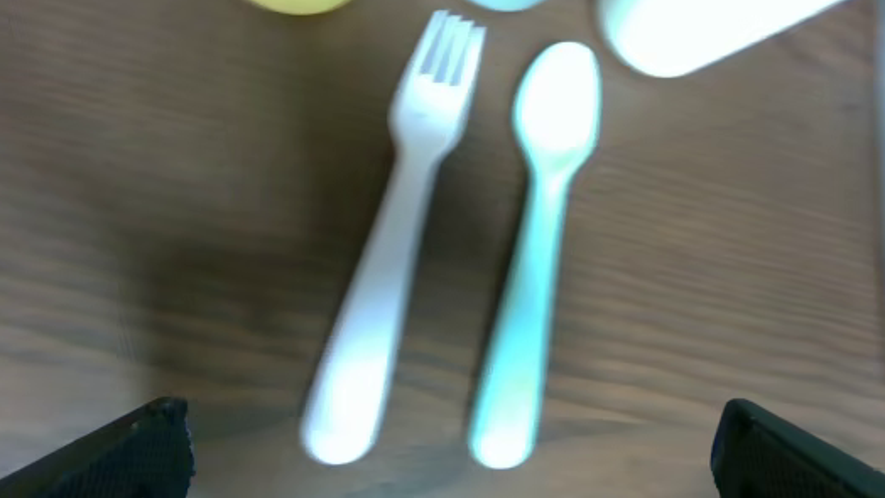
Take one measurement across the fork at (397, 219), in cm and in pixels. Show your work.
Physical size ≈ 16.8 cm
Edges: (328, 463), (456, 15)
Apparent size = sqrt((456 - 328)^2 + (463 - 15)^2) = 466 px
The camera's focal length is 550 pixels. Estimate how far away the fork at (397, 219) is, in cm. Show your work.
Depth = focal length * physical size / apparent size = 550 * 16.8 / 466 = 19.8 cm
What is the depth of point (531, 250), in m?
0.198
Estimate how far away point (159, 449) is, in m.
0.089
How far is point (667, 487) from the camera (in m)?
0.207
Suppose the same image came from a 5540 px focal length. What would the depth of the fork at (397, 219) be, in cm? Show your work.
Depth = focal length * physical size / apparent size = 5540 * 16.8 / 466 = 199.7 cm
